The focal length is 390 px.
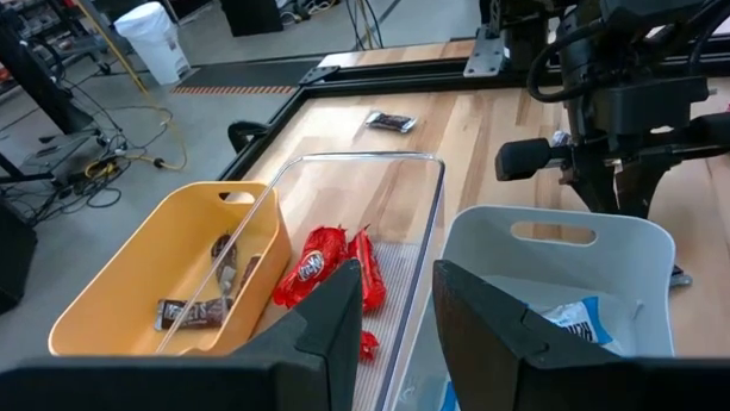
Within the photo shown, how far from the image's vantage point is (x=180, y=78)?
12.392 feet

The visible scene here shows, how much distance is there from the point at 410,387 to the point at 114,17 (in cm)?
451.8

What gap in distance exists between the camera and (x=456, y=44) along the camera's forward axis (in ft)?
2.235

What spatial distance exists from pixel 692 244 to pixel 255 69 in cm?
359.5

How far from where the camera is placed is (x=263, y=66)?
11.306ft

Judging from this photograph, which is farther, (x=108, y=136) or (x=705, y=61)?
(x=108, y=136)

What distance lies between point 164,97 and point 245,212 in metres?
3.647

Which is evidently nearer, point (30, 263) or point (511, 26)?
point (511, 26)

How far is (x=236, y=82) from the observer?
3.321 meters

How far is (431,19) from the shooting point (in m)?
3.179

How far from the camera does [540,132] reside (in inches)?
18.45

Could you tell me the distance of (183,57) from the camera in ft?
12.375

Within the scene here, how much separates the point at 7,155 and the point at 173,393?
433.8 cm

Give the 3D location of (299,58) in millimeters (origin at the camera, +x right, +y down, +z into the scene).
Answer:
(-573, -1282, 3377)

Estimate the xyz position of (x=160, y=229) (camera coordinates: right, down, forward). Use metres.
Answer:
(-0.216, 0.025, 0.404)

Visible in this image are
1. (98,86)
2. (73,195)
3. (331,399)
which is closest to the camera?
(331,399)

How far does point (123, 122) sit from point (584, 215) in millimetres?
3844

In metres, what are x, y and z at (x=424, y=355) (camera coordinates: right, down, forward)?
(0.038, 0.096, 0.245)

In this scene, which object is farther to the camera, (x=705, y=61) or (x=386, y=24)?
(x=386, y=24)

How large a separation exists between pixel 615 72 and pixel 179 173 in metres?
2.558

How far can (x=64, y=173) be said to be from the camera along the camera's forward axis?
9.082 ft

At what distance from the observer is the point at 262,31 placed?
419.2 centimetres

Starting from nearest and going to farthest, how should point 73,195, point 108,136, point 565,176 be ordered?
1. point 565,176
2. point 73,195
3. point 108,136
